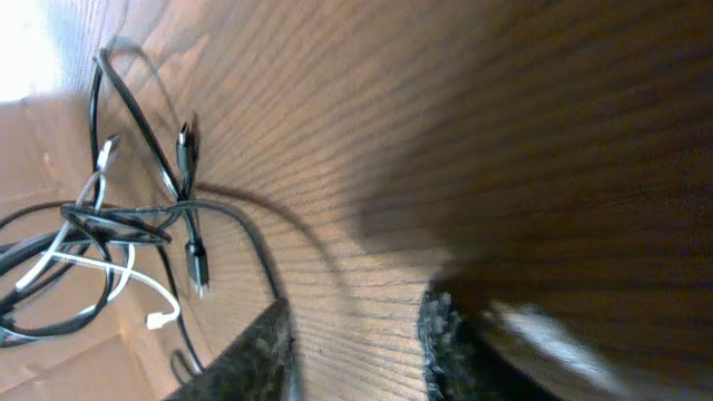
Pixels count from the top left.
Is pixel (432, 40) nearer to the camera than pixel (100, 289), or the other way round?
a. pixel (432, 40) b. pixel (100, 289)

a

In three-dimensional space, how far apart are pixel (382, 57) and pixel (348, 27)?

1.2 cm

Estimate how far from the lens pixel (185, 136) is.
a. 28.9 cm b. 16.7 cm

b

Looking at this photo, what's the depth of pixel (76, 23)?
a. 12.0 cm b. 5.6 cm c. 54.6 cm d. 25.6 cm

d

Tell me the distance from the viewpoint to pixel (348, 27).
a. 16.2 cm b. 8.3 cm

b

Is it more than 10 cm from the camera to pixel (382, 57)?
a. No b. Yes

a

Along the viewing direction, how far away is pixel (299, 160)?
a. 24.1 cm b. 11.4 cm

b

